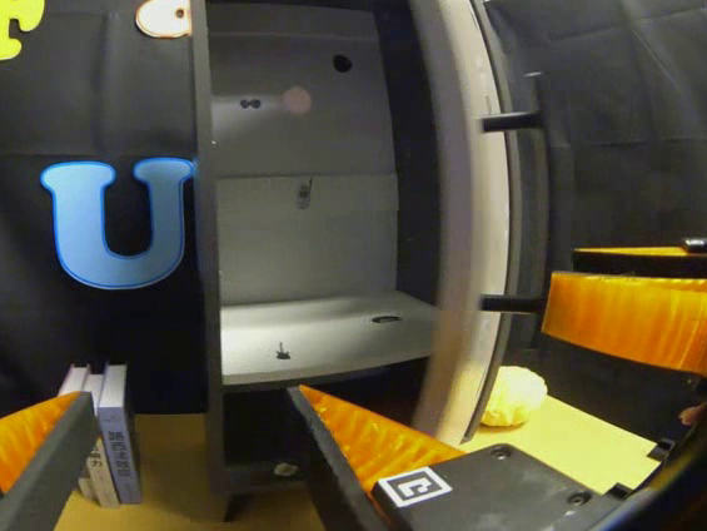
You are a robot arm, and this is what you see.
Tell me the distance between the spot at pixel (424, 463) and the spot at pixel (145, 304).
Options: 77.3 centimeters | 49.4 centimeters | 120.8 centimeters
77.3 centimeters
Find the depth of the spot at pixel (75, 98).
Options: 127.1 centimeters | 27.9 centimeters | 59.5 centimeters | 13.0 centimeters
59.5 centimeters
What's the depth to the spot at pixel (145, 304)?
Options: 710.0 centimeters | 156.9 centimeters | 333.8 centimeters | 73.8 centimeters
73.8 centimeters
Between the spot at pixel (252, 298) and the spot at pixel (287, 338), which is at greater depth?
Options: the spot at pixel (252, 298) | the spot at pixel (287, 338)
the spot at pixel (252, 298)
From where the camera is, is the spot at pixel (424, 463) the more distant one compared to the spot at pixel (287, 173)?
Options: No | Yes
No
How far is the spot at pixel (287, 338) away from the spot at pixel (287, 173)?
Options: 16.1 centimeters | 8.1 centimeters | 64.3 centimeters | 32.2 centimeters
32.2 centimeters
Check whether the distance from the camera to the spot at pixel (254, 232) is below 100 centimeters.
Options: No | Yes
Yes
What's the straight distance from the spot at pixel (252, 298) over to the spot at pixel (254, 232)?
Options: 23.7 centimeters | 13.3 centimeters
13.3 centimeters
